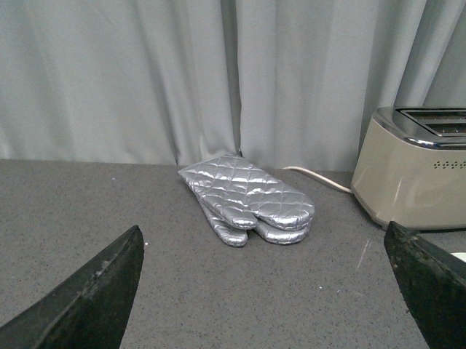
What about the silver oven mitts @ (x=247, y=198), within 1m of the jaw tips?
(A) No
(B) Yes
(B) Yes
